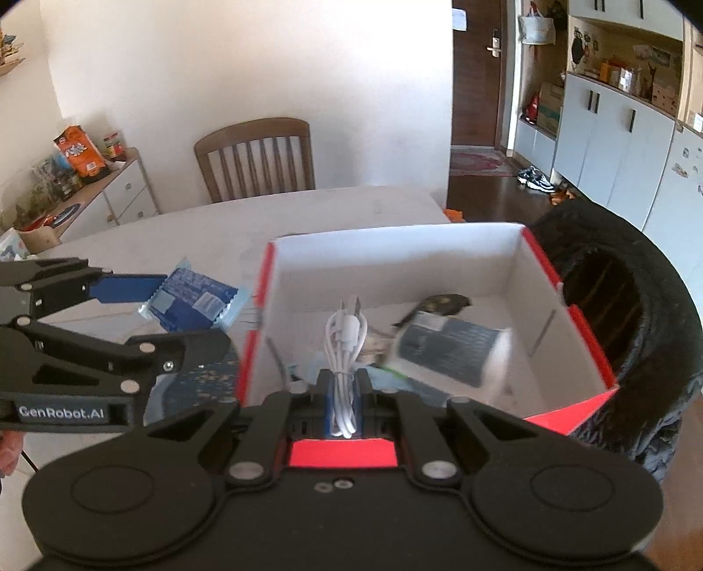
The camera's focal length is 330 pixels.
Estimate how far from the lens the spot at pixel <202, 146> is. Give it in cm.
It's roughly 103.3 cm from the lens.
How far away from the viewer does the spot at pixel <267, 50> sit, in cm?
86.4 cm or so.
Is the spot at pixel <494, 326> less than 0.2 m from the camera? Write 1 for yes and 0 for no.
0
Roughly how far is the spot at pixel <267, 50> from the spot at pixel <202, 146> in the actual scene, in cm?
approx 42.7 cm
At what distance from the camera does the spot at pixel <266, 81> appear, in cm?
The depth is 94.9 cm.
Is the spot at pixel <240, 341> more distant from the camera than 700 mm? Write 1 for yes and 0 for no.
0
